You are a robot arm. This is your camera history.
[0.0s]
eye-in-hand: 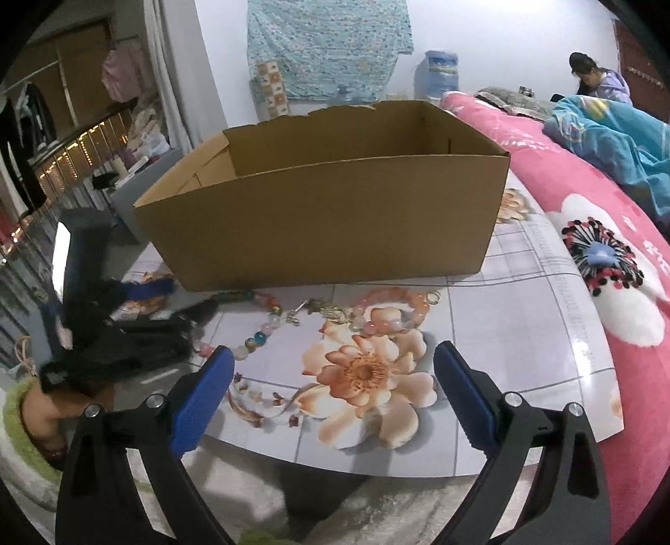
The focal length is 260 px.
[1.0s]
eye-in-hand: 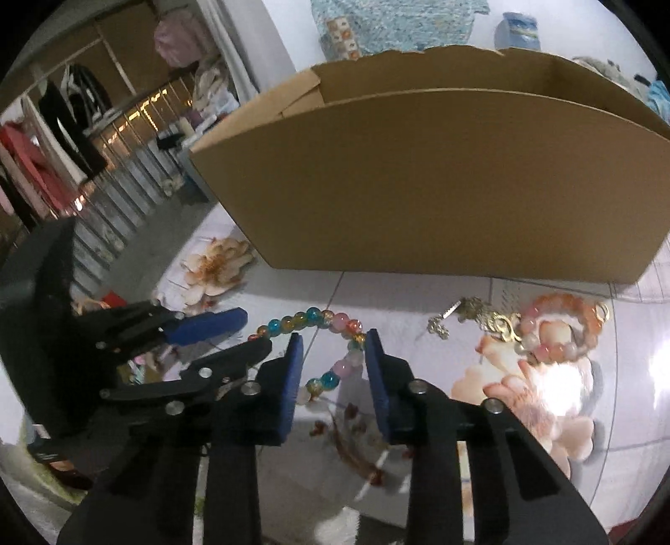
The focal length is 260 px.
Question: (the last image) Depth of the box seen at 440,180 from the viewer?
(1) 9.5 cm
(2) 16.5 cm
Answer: (1) 9.5 cm

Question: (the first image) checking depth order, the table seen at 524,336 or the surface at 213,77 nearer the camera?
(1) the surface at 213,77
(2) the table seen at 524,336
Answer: (2) the table seen at 524,336

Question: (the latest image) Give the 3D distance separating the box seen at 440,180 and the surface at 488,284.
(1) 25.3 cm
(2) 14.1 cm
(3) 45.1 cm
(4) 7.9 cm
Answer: (4) 7.9 cm

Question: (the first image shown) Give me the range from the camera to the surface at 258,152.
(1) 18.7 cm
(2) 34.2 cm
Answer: (2) 34.2 cm

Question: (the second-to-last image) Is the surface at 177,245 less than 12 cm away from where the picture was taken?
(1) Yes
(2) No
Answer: (2) No

